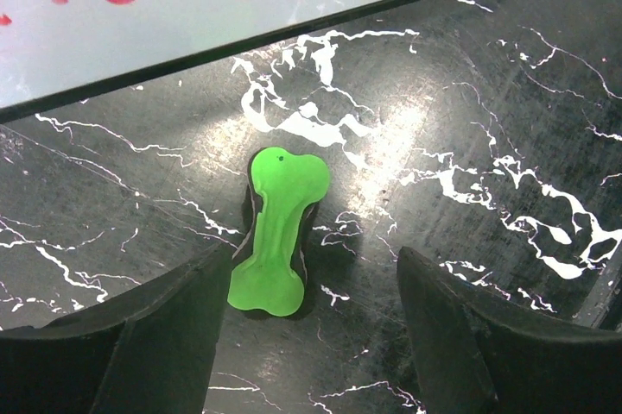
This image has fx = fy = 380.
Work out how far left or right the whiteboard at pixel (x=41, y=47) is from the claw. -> left by 11.8 centimeters
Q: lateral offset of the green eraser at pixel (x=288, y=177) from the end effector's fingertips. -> left by 1.0 centimeters
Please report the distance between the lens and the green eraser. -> about 15.2 centimeters
